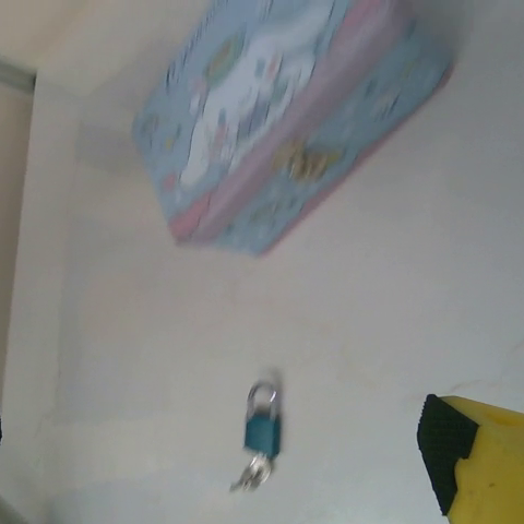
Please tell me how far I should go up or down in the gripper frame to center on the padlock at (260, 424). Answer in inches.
down 6.0 in
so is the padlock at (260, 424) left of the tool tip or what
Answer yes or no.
no
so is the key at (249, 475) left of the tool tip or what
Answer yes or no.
no
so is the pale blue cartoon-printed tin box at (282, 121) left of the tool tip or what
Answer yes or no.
no
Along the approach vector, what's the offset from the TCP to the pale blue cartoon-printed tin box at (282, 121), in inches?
6.2 in
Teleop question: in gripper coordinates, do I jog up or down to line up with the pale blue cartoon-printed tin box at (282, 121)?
up
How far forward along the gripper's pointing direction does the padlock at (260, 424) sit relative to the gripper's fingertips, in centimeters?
13.7 cm
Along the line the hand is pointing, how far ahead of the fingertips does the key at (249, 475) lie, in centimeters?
12.9 cm
